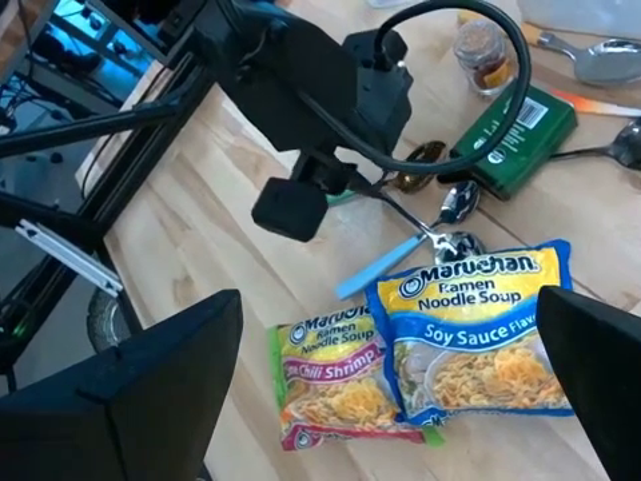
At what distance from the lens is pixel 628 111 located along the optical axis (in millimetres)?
303

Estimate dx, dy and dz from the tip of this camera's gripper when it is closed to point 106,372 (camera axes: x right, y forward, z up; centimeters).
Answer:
(-5.3, -3.9, -0.2)

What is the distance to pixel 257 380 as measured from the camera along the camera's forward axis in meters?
0.438

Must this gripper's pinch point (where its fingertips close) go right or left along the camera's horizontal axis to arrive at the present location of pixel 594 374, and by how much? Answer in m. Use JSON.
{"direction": "right", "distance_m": 0.038}

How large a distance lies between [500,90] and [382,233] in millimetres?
163

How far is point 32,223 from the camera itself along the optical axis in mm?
606

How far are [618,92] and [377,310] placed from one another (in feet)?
0.818

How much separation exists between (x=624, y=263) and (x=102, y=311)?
1194 mm

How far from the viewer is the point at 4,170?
322.3 centimetres

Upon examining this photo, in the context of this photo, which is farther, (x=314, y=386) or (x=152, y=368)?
(x=314, y=386)

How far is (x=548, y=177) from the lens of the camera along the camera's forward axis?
0.327 meters

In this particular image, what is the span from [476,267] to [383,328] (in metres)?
0.078

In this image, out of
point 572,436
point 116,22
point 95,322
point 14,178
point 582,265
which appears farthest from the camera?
point 14,178

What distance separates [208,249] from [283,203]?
0.770 feet

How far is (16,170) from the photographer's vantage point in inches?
122.34

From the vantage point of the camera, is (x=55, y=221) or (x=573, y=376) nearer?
(x=573, y=376)

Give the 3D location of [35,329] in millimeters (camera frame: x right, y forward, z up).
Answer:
(-447, 723, -140)

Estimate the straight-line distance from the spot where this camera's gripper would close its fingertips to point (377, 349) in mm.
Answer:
228

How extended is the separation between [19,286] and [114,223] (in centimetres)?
22.7

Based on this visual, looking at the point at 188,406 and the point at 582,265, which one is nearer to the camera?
the point at 188,406

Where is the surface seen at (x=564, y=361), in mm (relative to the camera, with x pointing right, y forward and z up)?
(59, 100, -29)

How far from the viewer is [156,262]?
587 mm

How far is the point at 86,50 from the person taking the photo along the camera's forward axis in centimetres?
239.4

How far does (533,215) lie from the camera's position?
0.326 meters

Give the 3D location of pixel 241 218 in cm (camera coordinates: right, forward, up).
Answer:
(-9.1, 51.8, 2.6)

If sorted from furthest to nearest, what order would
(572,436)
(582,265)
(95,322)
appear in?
(95,322) > (582,265) > (572,436)

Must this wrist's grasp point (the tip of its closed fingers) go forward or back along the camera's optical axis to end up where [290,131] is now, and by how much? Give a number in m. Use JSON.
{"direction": "forward", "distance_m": 0.130}
